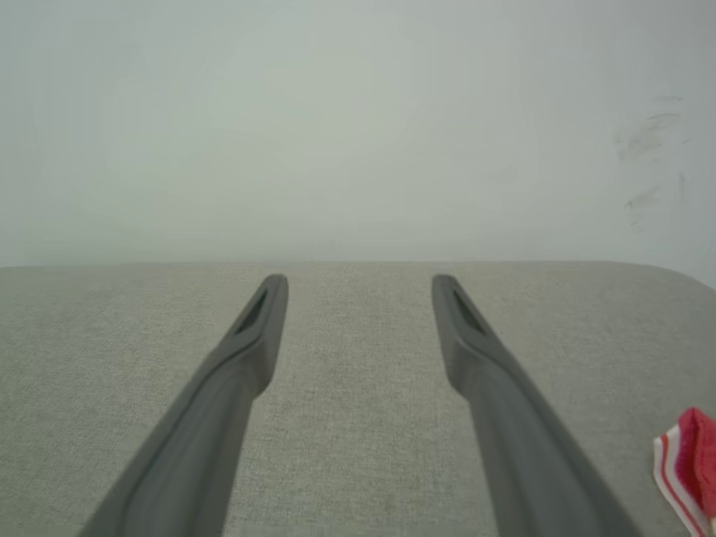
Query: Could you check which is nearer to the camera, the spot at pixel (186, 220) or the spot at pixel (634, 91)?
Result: The spot at pixel (634, 91) is the nearer one.
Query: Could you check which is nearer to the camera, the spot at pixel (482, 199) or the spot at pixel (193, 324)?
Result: The spot at pixel (193, 324) is the nearer one.
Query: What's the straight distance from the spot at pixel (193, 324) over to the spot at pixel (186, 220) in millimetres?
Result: It's about 344 mm.
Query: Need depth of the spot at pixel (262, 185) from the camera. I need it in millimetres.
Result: I'd estimate 591 mm.
